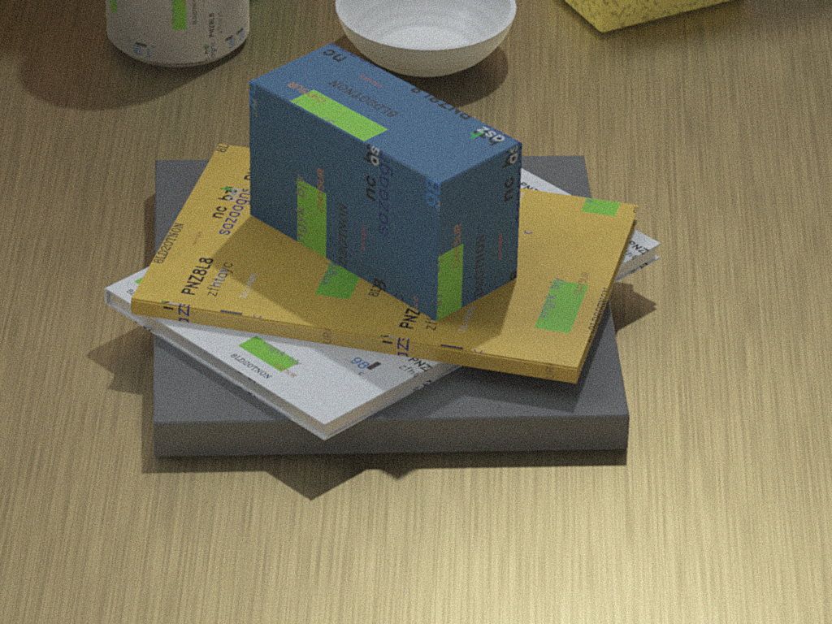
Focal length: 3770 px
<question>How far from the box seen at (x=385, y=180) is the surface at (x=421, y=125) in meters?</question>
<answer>A string stretched from the surface at (x=421, y=125) to the box seen at (x=385, y=180) would measure 0.04 m.</answer>
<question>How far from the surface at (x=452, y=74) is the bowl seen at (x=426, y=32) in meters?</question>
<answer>A string stretched from the bowl seen at (x=426, y=32) to the surface at (x=452, y=74) would measure 0.05 m.</answer>
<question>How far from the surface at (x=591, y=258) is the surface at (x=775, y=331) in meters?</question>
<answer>A string stretched from the surface at (x=775, y=331) to the surface at (x=591, y=258) would measure 0.11 m.</answer>
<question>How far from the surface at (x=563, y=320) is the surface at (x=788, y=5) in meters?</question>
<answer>A string stretched from the surface at (x=788, y=5) to the surface at (x=563, y=320) would measure 0.44 m.</answer>
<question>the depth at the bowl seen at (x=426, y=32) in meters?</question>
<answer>The camera sees the bowl seen at (x=426, y=32) at a depth of 2.27 m.</answer>
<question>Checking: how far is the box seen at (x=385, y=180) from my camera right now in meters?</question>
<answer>The box seen at (x=385, y=180) appears at a camera distance of 1.93 m.</answer>
